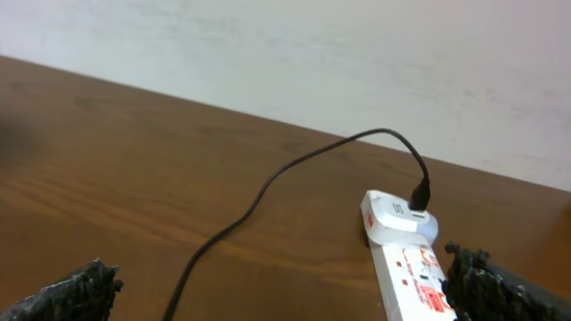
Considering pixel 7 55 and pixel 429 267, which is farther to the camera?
pixel 7 55

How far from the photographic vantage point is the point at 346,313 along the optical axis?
0.962 feet

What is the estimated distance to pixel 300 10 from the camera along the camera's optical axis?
0.533m

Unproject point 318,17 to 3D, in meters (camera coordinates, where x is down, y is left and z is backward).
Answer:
(-0.227, -0.052, -0.536)

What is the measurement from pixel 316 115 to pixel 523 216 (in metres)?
0.359

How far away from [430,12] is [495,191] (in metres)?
0.311

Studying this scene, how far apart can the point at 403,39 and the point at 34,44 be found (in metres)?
0.638

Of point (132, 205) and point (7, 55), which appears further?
point (7, 55)

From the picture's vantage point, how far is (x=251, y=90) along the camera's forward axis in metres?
0.599

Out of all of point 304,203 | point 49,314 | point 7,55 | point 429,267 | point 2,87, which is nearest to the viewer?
point 49,314

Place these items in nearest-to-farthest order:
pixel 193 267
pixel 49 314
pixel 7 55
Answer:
pixel 49 314
pixel 193 267
pixel 7 55

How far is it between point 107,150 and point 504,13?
604 millimetres

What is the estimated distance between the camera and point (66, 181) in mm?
354

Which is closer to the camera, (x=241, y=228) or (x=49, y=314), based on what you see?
(x=49, y=314)

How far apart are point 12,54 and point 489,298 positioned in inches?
30.85

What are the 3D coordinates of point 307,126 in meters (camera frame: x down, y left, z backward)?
(-0.062, -0.039, -0.625)

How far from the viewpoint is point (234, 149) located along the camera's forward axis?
1.628 feet

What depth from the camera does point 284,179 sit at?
0.456 m

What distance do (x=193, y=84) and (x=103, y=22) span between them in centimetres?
17.9

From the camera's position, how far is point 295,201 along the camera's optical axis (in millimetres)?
419

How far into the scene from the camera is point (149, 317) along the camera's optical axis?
0.248 meters

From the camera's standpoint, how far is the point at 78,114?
19.03 inches

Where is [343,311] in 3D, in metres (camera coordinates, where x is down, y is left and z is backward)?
(0.132, -0.051, -0.293)
